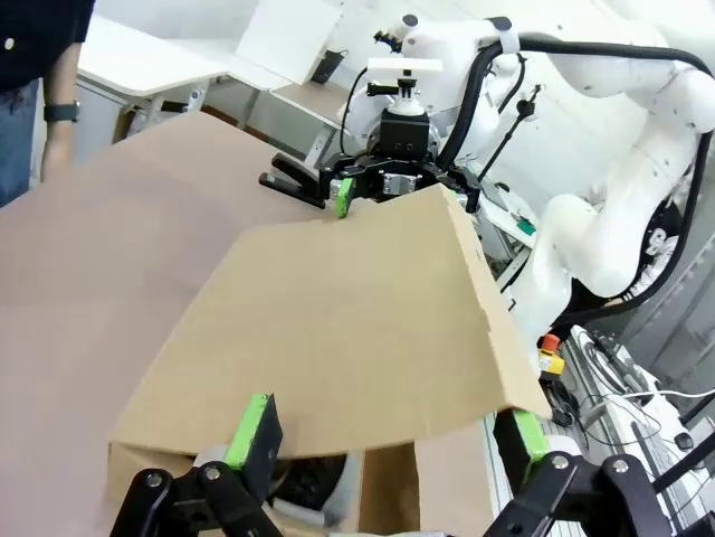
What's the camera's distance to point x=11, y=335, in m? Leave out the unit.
0.232

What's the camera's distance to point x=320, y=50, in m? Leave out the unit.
1.788

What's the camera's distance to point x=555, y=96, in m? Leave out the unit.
2.875

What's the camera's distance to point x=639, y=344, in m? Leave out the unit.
2.663

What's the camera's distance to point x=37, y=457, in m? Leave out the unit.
0.186

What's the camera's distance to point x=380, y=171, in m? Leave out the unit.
0.388

